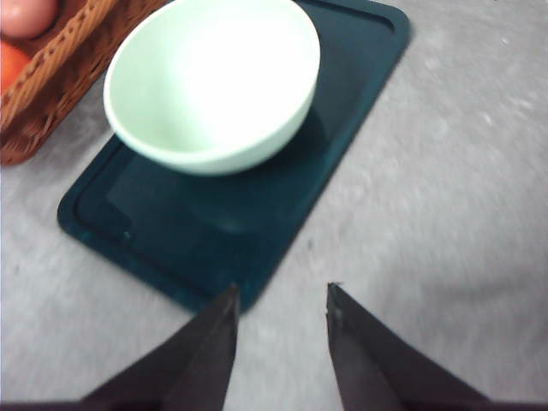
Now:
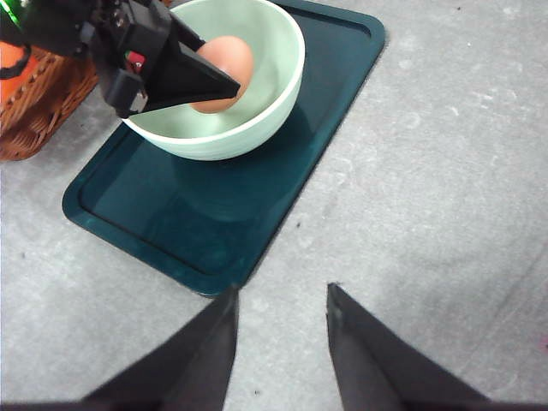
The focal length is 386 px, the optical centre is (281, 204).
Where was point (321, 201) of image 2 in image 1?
[336, 219]
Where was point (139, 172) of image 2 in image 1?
[139, 181]
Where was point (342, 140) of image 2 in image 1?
[359, 150]
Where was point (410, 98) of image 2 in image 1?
[437, 102]
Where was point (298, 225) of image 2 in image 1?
[310, 245]
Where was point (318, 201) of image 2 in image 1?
[332, 219]
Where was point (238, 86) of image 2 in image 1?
moved
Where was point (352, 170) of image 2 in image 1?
[370, 184]
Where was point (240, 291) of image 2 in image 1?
[245, 318]
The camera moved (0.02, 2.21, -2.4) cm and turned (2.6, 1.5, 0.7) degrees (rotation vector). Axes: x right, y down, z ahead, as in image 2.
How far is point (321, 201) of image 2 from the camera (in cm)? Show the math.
Match in image 1: (336, 219)
Lens distortion: small
With the camera's turn undone = (336, 219) rotated by (-2.6, -1.5, -0.7) degrees = (326, 236)
Disparity in y = 236 - 201 = 35 px
Pixels from centre = 236 - 204 = 32 px
Depth = (focal length * move down - pixels from centre * move ahead) / disparity = (386 * 2.21 - 32 * (-2.4)) / 35 = (853.06 - (-76.8)) / 35 = 929.86 / 35 = 26.6 cm
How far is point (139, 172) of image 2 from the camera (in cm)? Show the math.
Match in image 1: (139, 181)
Lens distortion: small
With the camera's turn undone = (139, 181) rotated by (-2.6, -1.5, -0.7) degrees = (127, 200)
Disparity in y = 200 - 172 = 28 px
Pixels from centre = 200 - 204 = -4 px
Depth = (focal length * move down - pixels from centre * move ahead) / disparity = (386 * 2.21 - (-4) * (-2.4)) / 28 = (853.06 - 9.6) / 28 = 843.46 / 28 = 30.1 cm
